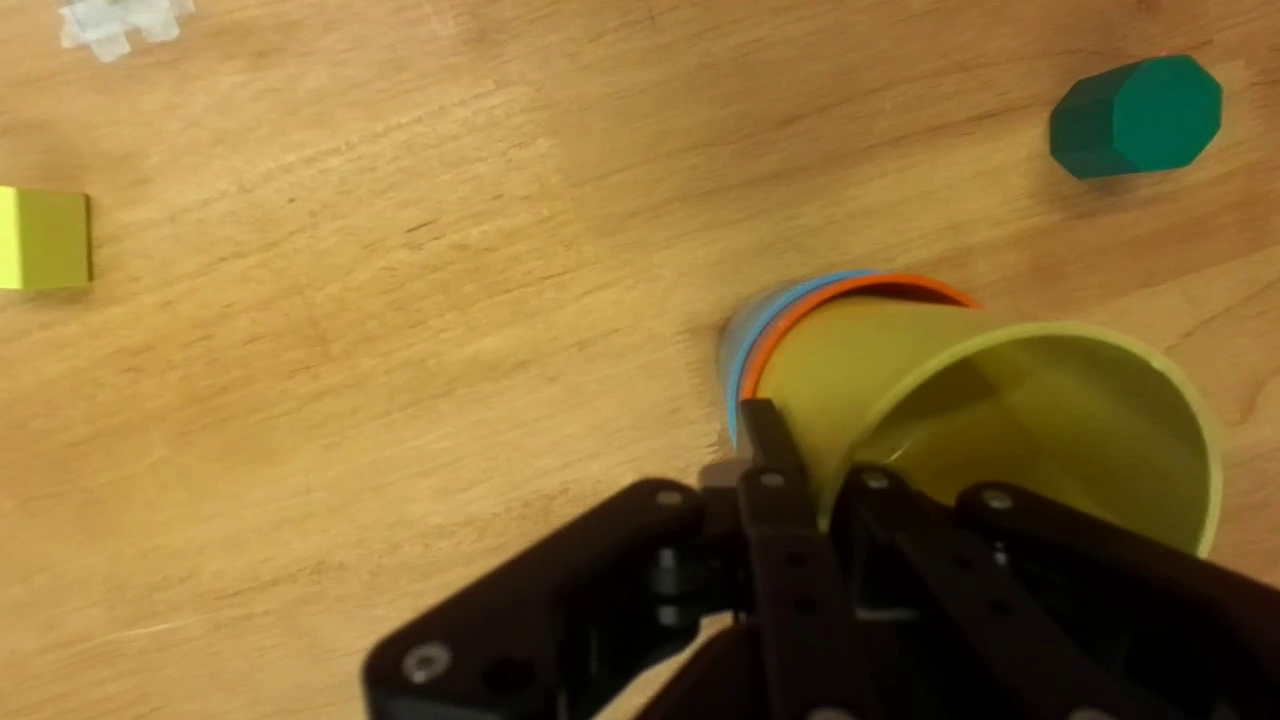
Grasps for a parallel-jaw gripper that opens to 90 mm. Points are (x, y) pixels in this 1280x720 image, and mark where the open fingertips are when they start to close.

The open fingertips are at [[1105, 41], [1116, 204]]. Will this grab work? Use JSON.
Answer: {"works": true}

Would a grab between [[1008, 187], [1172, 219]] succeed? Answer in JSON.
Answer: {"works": false, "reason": "slips"}

